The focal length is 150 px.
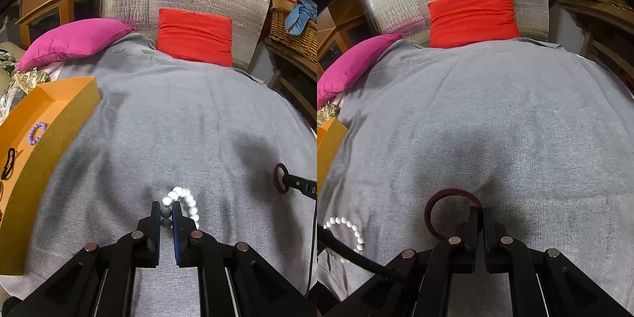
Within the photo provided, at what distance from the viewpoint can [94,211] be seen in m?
0.162

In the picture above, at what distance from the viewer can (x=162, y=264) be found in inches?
5.24

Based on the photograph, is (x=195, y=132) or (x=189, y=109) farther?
(x=189, y=109)

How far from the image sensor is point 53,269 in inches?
4.27

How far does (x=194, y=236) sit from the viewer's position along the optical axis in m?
0.071

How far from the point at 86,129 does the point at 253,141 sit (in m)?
0.301

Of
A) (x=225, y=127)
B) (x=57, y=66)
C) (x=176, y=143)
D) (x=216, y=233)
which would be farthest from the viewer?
(x=57, y=66)

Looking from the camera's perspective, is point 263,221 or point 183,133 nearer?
point 263,221

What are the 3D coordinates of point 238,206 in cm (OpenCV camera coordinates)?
(10.6, 6.2, 17.0)

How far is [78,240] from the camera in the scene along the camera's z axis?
0.138 meters

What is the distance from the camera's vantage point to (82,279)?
0.127 ft

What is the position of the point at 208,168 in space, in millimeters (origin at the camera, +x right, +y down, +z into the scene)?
(70, 13, 203)

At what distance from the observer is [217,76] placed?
41.9cm

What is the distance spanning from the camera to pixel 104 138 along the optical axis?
23.7cm

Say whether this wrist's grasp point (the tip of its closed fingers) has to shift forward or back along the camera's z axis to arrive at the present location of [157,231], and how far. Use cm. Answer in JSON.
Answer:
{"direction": "back", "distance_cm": 5.0}

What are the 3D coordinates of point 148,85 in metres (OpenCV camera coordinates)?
(-0.026, -0.179, 0.338)

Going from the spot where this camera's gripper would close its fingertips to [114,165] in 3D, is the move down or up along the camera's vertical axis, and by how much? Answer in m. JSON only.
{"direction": "up", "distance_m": 0.033}

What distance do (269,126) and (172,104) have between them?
0.240 meters

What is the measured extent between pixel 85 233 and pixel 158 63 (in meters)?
0.509

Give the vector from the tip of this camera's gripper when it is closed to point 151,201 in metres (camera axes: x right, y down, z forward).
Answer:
(-0.012, 0.009, 0.048)

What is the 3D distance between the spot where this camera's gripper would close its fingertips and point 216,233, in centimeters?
8.1

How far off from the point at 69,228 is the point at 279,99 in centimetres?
69.6

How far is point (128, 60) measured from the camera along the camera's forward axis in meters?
0.412

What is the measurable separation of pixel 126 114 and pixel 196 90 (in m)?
0.189

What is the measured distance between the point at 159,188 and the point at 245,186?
123 mm

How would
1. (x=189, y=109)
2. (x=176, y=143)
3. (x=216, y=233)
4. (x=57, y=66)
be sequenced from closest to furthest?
(x=216, y=233)
(x=176, y=143)
(x=189, y=109)
(x=57, y=66)

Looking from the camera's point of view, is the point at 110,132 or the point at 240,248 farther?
the point at 110,132
